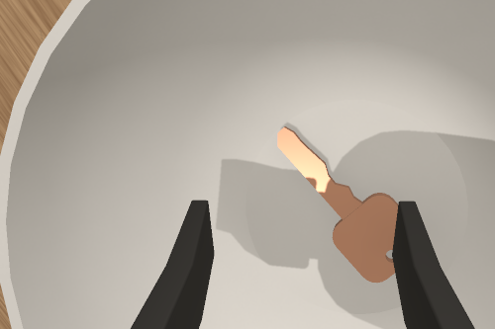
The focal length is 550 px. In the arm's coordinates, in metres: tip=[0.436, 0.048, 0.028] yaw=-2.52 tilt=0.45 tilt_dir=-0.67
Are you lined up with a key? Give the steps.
Key: pixel (359, 220)
Going straight down, the gripper lands at: (308, 216)
Offset right in the picture ≈ 0.015 m
Offset up in the picture ≈ 0.000 m
Picture right, in the arm's axes = (cos(yaw), sin(yaw)) = (cos(-2.52), sin(-2.52)) = (-0.813, -0.582)
Picture up, in the arm's axes = (-sin(yaw), cos(yaw)) = (0.582, -0.813)
Move = offset right · picture right + offset up · picture up = 0.015 · (-0.813, -0.582) + 0.000 · (0.582, -0.813) = (-0.012, -0.009) m
New position = tip + move = (0.436, 0.048) + (-0.012, -0.009) = (0.424, 0.039) m
Distance to move = √((-0.012)² + (-0.009)²) = 0.015 m
Lined up (within 0.02 m)? 0.015 < 0.02, so yes
